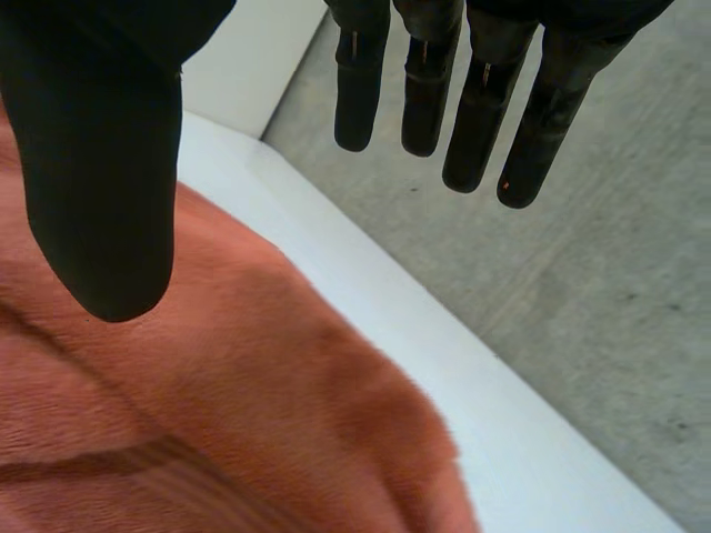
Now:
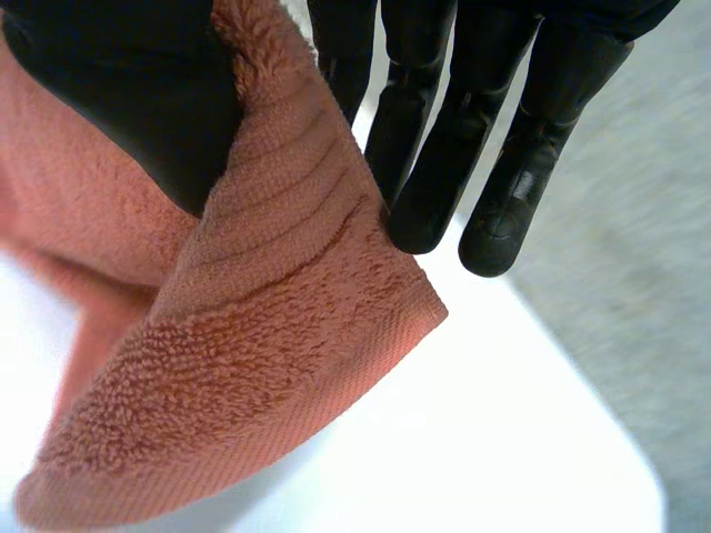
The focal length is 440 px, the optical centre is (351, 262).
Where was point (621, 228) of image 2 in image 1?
out of view
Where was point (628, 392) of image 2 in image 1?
out of view
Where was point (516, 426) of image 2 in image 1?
out of view
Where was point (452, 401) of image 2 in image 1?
out of view
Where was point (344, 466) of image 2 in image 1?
out of view
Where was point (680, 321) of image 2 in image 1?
out of view
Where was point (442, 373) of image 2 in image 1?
out of view
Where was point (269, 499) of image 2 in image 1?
out of view
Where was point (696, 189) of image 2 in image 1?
out of view
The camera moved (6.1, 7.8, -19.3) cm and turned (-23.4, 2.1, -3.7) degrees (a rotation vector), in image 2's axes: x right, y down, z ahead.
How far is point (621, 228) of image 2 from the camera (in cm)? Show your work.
Same point in image 1: out of view, so can't triangulate
Depth by eye: about 58.9 cm
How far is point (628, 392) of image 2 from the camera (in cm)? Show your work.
Same point in image 1: out of view, so can't triangulate
Depth by eye: about 62.6 cm
